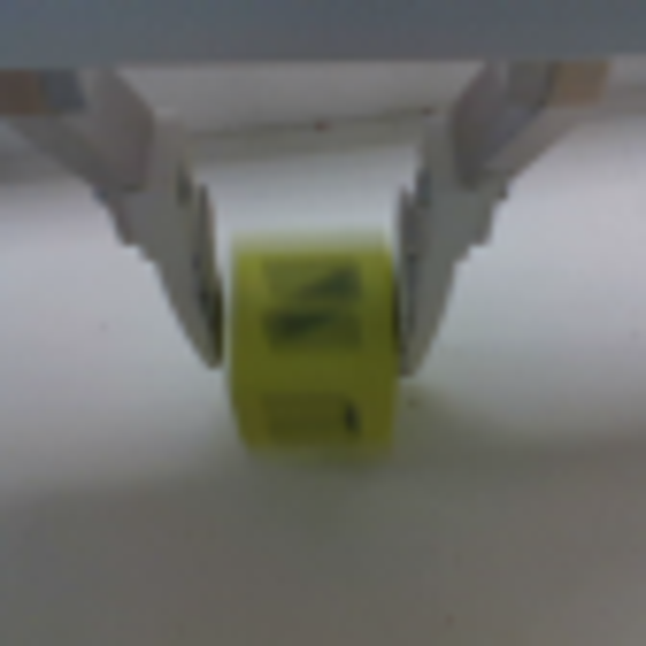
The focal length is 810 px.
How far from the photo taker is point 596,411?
189 mm

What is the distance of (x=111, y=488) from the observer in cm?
19.0

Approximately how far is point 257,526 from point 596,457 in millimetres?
77

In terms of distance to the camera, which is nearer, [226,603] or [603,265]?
[226,603]

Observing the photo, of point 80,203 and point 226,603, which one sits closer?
point 226,603

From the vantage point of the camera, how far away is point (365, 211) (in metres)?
0.233

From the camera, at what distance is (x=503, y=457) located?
0.605ft

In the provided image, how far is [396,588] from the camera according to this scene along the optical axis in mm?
170

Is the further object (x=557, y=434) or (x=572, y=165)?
(x=572, y=165)

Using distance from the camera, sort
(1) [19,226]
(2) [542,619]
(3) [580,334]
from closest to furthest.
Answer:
(2) [542,619]
(3) [580,334]
(1) [19,226]

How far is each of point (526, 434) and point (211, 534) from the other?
0.246 ft

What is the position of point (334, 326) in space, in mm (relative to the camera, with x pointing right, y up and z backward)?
(1, -1, -171)

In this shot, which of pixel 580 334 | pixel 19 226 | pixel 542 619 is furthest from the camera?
pixel 19 226

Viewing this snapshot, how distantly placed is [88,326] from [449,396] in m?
0.098

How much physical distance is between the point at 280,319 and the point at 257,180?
0.276 ft

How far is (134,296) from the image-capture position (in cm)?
22.3

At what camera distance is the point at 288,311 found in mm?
173

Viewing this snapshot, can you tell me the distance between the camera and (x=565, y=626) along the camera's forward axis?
163 millimetres

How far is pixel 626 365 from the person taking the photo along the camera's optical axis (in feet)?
0.640

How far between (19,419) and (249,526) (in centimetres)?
6.7

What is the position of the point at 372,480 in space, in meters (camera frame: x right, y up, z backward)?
(0.010, -0.036, -0.184)

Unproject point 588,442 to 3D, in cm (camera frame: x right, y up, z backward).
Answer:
(5.8, -2.7, -18.5)

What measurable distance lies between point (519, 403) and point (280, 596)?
0.070 meters
